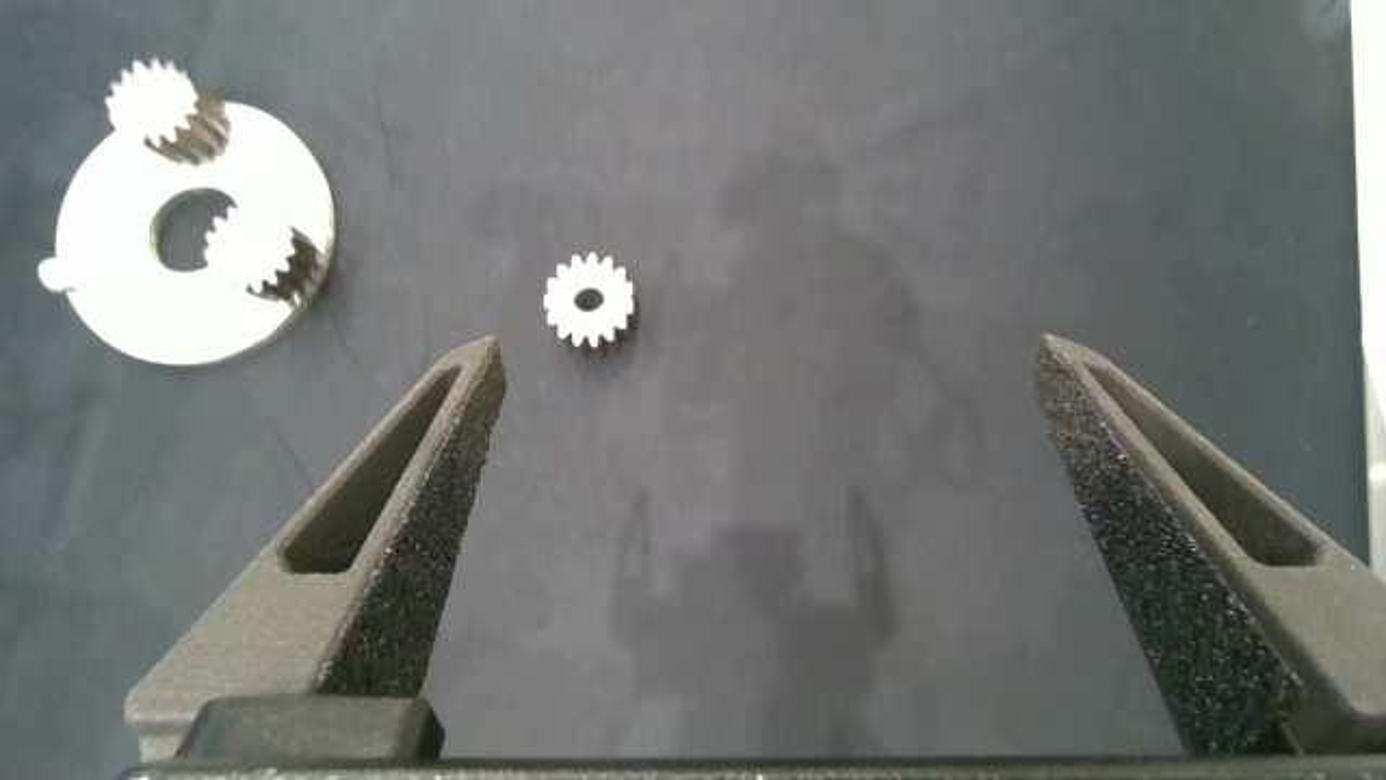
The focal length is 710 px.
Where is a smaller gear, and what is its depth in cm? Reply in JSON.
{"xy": [585, 302], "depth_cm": 33.5}
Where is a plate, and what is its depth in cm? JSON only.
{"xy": [131, 304], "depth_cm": 35.2}
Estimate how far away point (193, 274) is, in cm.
35.4
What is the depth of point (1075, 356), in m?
0.114
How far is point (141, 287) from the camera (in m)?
0.353
